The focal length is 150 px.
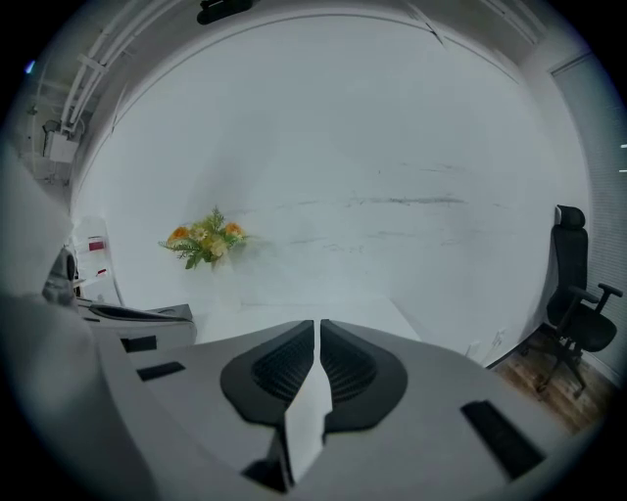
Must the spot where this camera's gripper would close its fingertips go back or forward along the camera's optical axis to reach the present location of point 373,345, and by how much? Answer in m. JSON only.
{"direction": "back", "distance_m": 0.039}

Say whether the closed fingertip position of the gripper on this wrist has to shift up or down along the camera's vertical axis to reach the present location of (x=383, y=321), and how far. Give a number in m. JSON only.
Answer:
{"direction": "down", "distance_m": 0.127}

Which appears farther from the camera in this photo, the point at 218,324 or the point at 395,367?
the point at 218,324

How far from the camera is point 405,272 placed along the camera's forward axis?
1.342ft

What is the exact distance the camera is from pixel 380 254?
407 mm

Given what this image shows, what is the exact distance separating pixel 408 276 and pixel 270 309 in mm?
436

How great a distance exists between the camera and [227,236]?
344 millimetres

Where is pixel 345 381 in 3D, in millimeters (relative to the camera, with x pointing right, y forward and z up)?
(17, 72, -80)

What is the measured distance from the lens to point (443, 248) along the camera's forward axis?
38.7cm

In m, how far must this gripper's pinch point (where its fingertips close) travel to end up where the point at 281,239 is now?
0.338

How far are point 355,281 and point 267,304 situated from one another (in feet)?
0.952

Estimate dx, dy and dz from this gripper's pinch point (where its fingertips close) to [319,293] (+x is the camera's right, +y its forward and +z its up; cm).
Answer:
(1.6, 33.2, -7.9)

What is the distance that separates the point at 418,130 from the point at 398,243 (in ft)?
1.212

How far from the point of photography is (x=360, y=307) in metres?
0.404

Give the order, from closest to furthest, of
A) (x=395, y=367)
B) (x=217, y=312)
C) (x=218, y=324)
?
(x=395, y=367) < (x=218, y=324) < (x=217, y=312)

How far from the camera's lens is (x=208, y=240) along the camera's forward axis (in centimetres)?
32.5

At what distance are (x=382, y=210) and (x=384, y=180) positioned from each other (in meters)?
0.087

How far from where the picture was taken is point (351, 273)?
42.2 centimetres

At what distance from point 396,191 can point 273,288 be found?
0.466 meters

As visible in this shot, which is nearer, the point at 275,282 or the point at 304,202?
the point at 304,202

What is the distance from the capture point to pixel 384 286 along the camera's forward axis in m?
0.421

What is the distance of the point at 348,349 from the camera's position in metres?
0.073

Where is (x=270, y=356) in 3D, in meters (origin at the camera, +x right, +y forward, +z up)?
(-0.022, 0.061, -0.052)

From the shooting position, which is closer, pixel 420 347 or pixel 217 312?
pixel 420 347

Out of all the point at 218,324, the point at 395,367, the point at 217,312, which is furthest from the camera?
the point at 217,312

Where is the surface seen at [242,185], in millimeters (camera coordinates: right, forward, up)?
(-224, 399, 194)

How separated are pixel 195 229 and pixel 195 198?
21.9 cm
